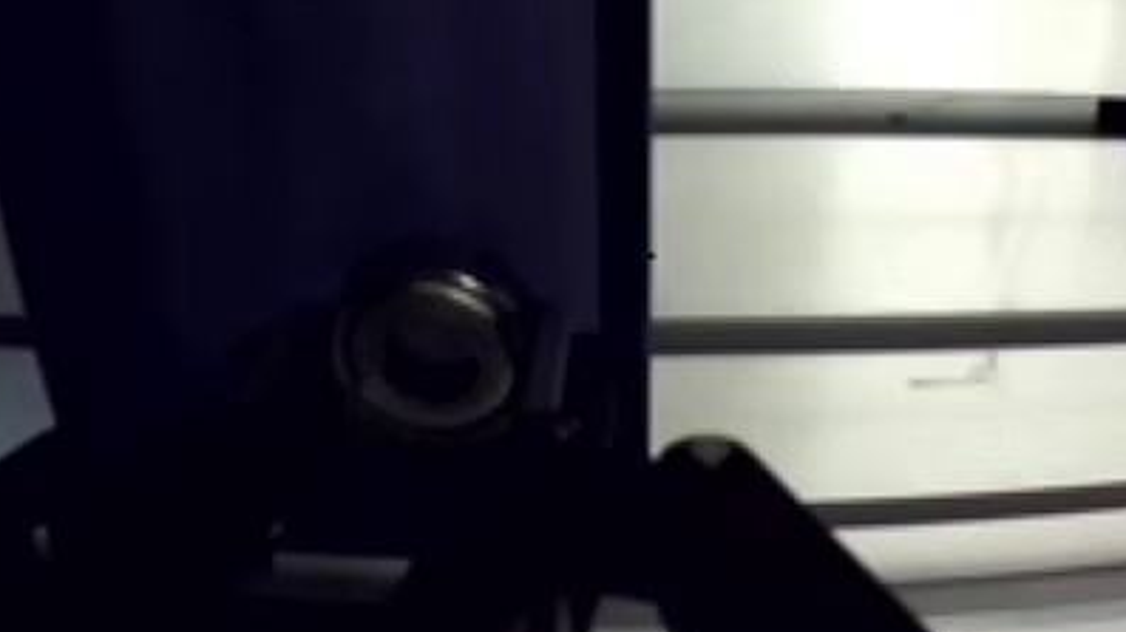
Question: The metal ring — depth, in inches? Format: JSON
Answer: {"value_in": 6.7}

